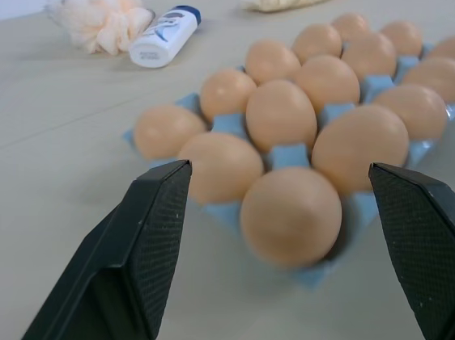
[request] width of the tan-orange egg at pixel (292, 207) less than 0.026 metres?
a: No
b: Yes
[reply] a
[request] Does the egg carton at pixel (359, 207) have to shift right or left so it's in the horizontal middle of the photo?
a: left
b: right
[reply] a
